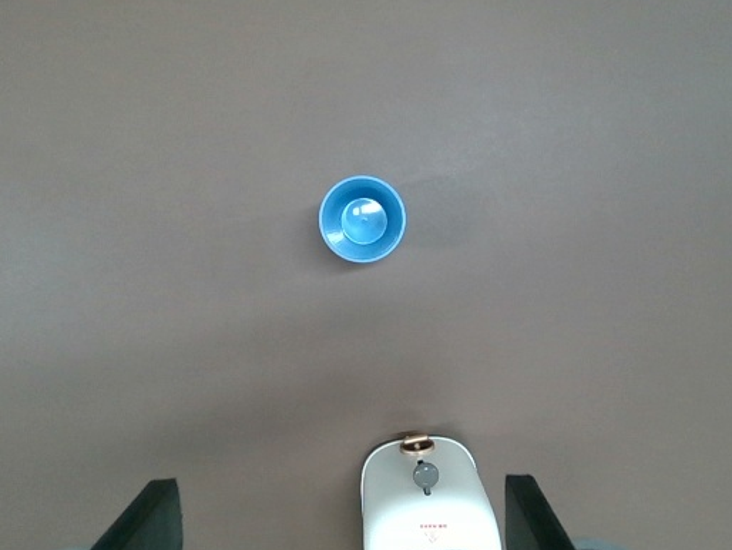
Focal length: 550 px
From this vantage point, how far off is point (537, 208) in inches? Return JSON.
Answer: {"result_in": 24.8}
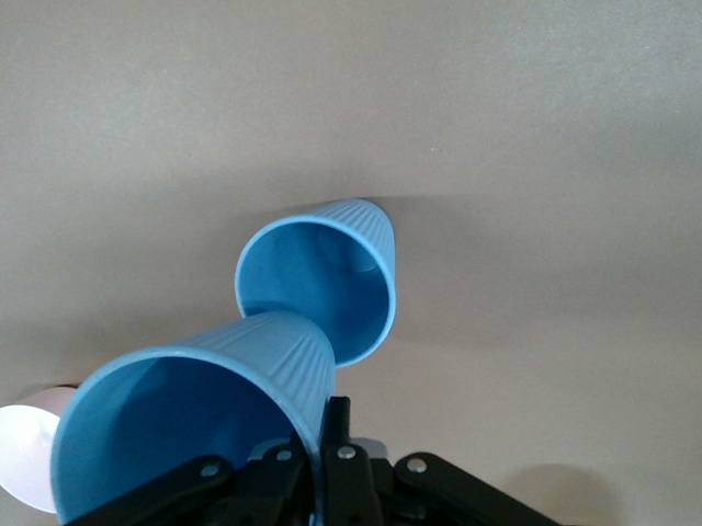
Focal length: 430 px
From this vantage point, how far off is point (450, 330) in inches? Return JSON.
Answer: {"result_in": 12.8}
